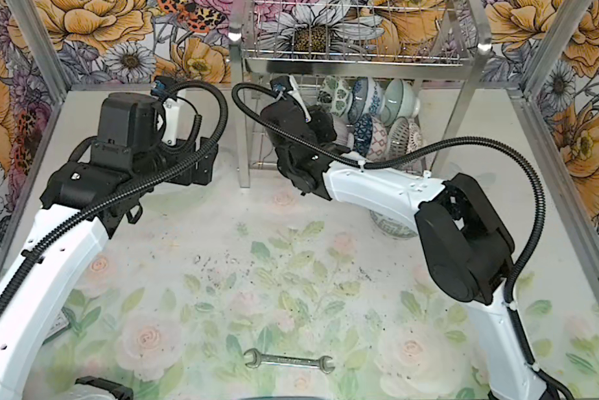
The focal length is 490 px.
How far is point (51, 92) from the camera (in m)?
1.215
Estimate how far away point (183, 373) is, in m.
0.810
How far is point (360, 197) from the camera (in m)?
0.689
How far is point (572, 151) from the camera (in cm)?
112.2
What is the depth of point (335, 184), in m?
0.708
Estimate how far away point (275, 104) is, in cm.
79.7
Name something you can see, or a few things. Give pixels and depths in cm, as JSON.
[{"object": "blue floral porcelain bowl", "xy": [375, 93], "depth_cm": 105.3}, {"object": "mint green glazed bowl", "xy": [400, 99], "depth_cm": 105.2}, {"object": "steel open-end wrench", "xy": [258, 357], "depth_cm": 82.2}]
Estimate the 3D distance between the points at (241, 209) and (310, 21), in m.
0.452
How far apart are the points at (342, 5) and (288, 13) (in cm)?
12.2
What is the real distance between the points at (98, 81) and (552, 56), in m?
1.119
